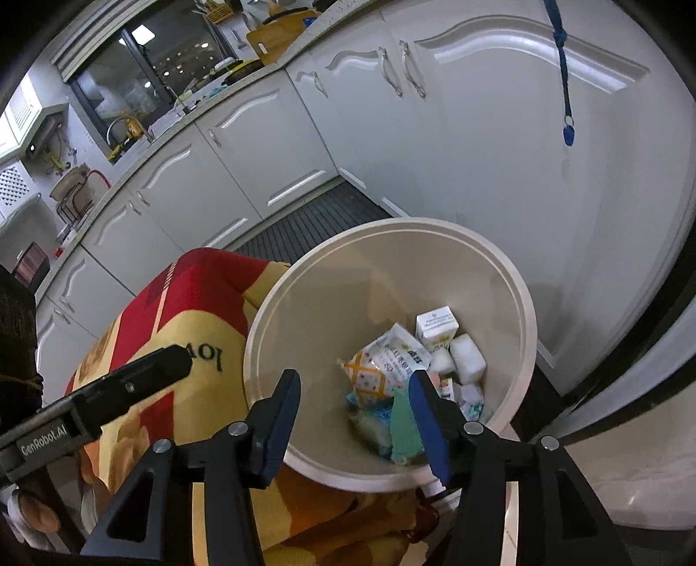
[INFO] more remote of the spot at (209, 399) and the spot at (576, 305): spot at (576, 305)
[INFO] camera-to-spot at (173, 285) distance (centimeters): 27.0
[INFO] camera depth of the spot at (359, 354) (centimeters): 37.8
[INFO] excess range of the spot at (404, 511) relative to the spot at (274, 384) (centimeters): 7.2
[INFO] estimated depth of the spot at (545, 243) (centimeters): 29.1
